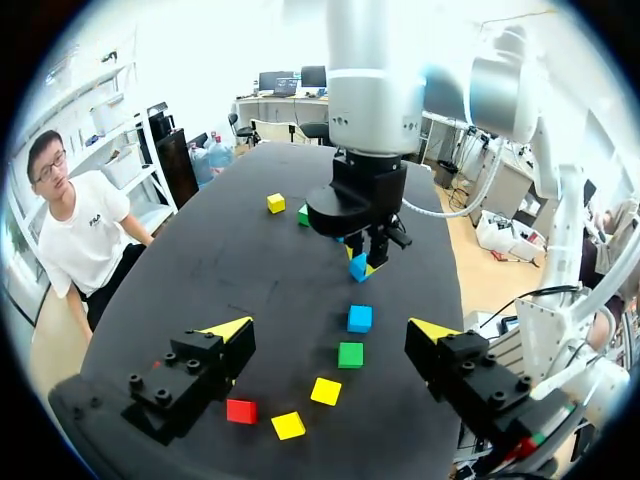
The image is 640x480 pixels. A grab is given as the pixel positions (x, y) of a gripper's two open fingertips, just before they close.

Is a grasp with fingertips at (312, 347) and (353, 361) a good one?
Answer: No

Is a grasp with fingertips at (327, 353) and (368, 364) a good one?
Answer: Yes

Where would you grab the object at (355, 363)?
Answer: [[329, 357], [367, 357]]

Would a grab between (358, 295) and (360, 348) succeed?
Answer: No

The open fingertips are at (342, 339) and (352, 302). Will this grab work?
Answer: Yes

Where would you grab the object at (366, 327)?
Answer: [[340, 320], [375, 323]]

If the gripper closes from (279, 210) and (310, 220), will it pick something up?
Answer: No

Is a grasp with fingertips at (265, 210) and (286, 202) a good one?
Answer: Yes

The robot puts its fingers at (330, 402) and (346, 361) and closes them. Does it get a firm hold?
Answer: No

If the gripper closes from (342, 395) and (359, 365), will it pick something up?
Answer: No

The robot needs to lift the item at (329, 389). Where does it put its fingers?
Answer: [[306, 386], [344, 397]]

